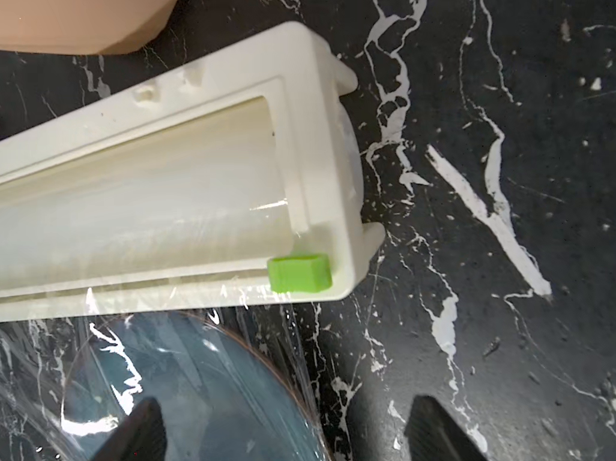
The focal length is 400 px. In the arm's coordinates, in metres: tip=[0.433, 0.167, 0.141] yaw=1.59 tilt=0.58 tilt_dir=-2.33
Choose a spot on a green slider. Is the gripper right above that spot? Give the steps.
Green slider: pixel (298, 273)
Going straight down, the gripper lands at: (395, 278)
Gap right in the picture ≈ -0.017 m
Gap up in the picture ≈ 0.021 m
Picture right, in the arm's axes = (cos(yaw), sin(yaw)) = (cos(1.59), sin(1.59)) = (-0.019, 1.000)
Picture up, in the arm's axes = (-sin(yaw), cos(yaw)) = (-1.000, -0.019)
Move = gap right × picture right + gap up × picture up = -0.017 × (-0.019, 1.000) + 0.021 × (-1.000, -0.019) = (-0.021, -0.017) m
Target = tip + move = (0.433, 0.167) + (-0.021, -0.017) = (0.412, 0.150) m
Distance to move = √((-0.021)² + (-0.017)²) = 0.027 m
Lined up (within 0.02 m)? 0.027 ≥ 0.02, so no
